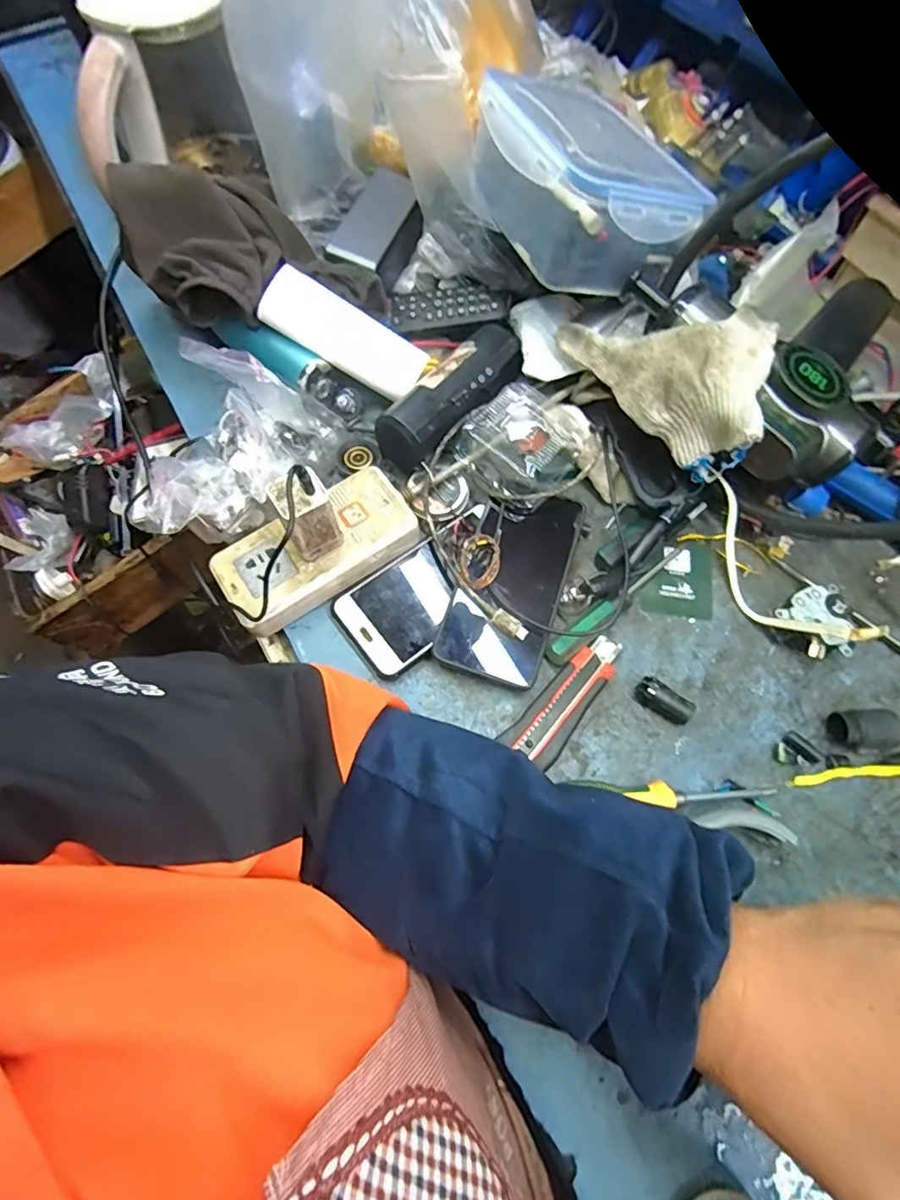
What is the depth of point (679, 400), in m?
0.360
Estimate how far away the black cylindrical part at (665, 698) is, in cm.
38.3
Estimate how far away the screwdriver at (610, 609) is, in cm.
40.9
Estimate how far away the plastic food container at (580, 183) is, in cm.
42.5
